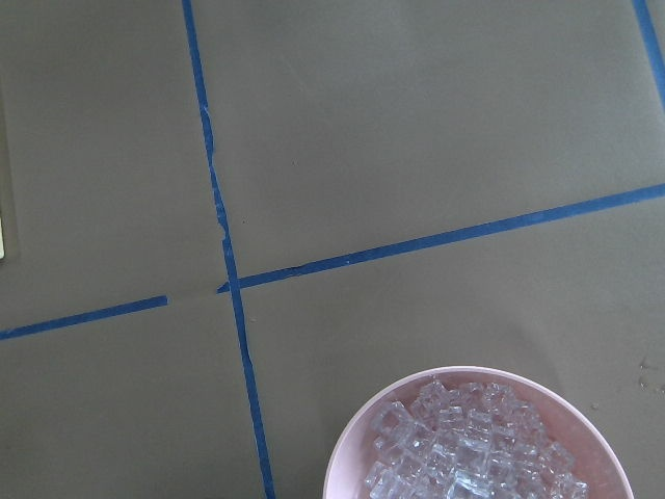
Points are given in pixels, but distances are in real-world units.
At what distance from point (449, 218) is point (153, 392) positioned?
1.097 ft

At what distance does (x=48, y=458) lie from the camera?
0.499 metres

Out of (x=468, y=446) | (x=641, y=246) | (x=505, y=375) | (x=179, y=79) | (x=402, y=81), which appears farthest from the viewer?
(x=179, y=79)

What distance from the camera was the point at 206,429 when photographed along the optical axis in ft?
1.525

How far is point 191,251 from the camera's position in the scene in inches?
18.91

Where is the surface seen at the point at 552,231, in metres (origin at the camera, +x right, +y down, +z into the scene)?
(0.187, -0.014, 0.412)

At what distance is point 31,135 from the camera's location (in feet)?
1.738

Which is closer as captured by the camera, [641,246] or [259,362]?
[641,246]

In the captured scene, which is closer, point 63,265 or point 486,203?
point 486,203

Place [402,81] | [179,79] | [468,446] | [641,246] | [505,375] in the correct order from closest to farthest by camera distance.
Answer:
[505,375] → [468,446] → [641,246] → [402,81] → [179,79]

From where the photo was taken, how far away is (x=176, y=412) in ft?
1.551

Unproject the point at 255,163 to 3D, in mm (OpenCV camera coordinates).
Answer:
(-77, -83, 472)

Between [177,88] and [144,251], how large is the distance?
0.559ft

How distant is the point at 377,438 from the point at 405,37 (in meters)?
0.357

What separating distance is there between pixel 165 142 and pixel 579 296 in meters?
0.417

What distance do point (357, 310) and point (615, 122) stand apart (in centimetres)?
27.4

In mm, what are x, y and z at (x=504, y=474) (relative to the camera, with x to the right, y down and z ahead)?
(129, 172, 364)

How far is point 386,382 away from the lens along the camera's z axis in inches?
17.04

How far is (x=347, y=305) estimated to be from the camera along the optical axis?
444 mm

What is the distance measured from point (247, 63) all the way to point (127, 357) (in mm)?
320

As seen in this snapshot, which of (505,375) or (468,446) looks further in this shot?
(468,446)

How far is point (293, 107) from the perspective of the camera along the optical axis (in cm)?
46.8

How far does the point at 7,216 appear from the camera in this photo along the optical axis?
52.9cm
